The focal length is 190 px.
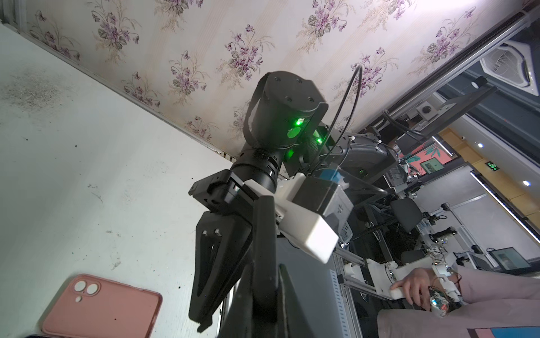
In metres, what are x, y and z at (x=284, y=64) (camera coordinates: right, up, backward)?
(0.057, 0.301, -0.600)

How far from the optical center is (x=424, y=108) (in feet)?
2.09

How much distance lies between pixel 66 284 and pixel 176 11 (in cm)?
60.9

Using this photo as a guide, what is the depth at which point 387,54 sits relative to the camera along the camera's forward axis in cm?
57.7

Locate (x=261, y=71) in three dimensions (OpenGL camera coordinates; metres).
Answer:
(-0.014, 0.287, -0.612)

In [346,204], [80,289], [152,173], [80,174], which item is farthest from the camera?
[152,173]

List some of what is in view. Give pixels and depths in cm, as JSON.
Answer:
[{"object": "pink case", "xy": [102, 307], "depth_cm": 31.7}]

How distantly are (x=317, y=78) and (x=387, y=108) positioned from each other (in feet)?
0.94

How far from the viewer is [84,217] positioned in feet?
1.20

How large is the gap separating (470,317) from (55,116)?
1339 mm

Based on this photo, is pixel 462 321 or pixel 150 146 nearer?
pixel 150 146

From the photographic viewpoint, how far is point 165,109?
2.271 feet

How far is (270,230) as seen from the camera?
0.08m

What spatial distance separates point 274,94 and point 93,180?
0.45 m

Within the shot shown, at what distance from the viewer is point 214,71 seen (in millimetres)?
610

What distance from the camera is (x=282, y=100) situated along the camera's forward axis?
181mm

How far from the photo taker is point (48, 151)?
15.08 inches

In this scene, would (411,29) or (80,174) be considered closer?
(80,174)
